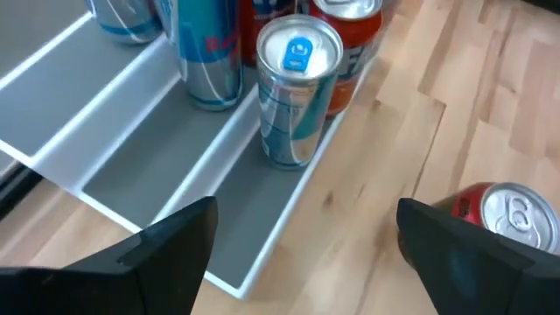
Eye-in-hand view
A hand sweeping in sideways from the right side of the frame would come level with which one first, the blue-tabbed can at <205, 20> or the blue pull-tab at <300, 46>?
Answer: The blue pull-tab
If the blue-tabbed can at <205, 20> is going to bump into the blue pull-tab at <300, 46> by moving sideways, it has to move which way in the picture, left or right?
Answer: Right
